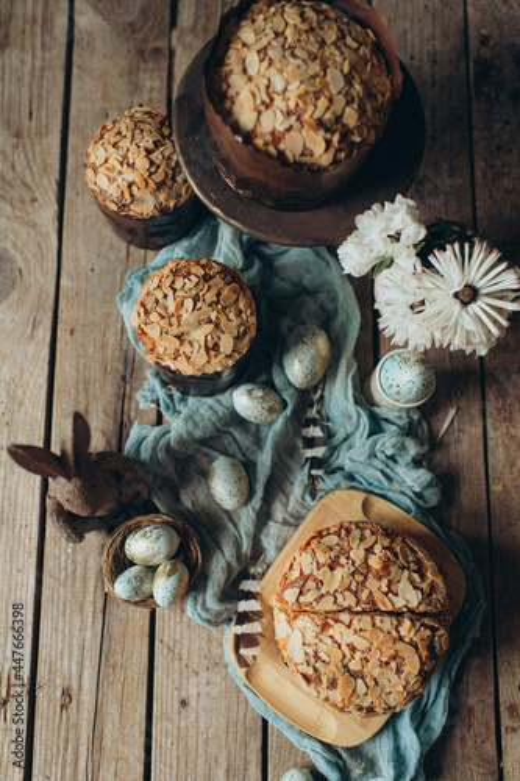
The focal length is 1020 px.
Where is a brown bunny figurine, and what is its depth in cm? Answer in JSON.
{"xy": [81, 481], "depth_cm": 89.6}
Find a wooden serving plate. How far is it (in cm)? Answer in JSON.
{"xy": [269, 655], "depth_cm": 98.0}
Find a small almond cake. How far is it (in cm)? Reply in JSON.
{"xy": [361, 617], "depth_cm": 90.7}
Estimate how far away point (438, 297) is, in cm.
81.4
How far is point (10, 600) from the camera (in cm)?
104.1
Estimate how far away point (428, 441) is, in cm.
104.6
